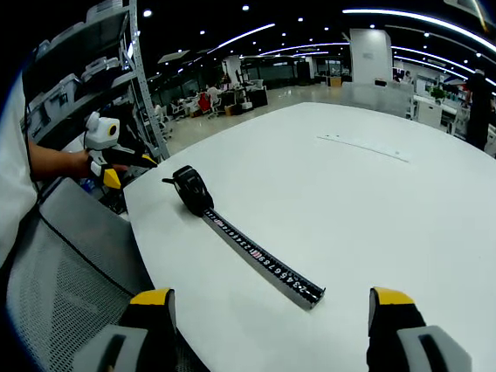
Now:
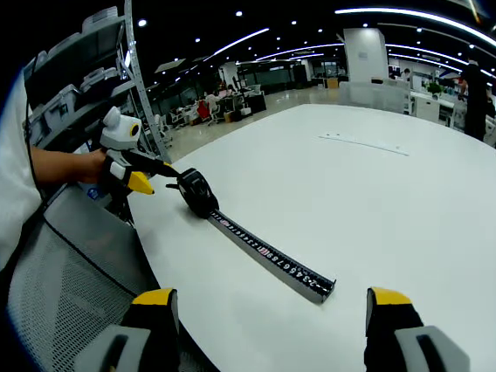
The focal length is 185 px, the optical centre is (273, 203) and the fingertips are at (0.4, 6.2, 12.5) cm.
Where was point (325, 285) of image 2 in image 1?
[314, 292]
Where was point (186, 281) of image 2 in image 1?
[179, 280]
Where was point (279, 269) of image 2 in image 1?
[270, 273]
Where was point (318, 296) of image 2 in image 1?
[307, 303]
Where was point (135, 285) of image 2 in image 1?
[128, 281]
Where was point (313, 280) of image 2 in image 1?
[303, 286]
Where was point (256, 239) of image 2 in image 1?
[249, 241]
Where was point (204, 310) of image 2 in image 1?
[197, 310]
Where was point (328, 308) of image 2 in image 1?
[317, 315]
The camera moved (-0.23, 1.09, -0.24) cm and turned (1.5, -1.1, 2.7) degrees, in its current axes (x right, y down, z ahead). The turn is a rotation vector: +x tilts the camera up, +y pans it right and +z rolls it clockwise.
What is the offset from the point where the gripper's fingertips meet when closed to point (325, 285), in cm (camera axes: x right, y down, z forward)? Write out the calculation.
Same point in image 1: (314, 292)
Lens distortion: too large to triangulate
Estimated depth ≈ 18.4 cm
Right of the camera ≈ 5.7 cm
Down from the camera ≈ 9.0 cm
Offset = (right, down, depth) - fingertips = (5.7, 9.0, 18.4) - (0.4, 6.2, 12.5) = (5.3, 2.8, 5.9) cm
Between the fingers? no
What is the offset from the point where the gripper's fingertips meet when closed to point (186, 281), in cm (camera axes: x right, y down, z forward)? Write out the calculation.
Same point in image 1: (179, 280)
Lens distortion: too large to triangulate
Estimated depth ≈ 22.9 cm
Right of the camera ≈ -12.6 cm
Down from the camera ≈ 11.2 cm
Offset = (right, down, depth) - fingertips = (-12.6, 11.2, 22.9) - (0.4, 6.2, 12.5) = (-13.0, 5.0, 10.4) cm
Between the fingers? no
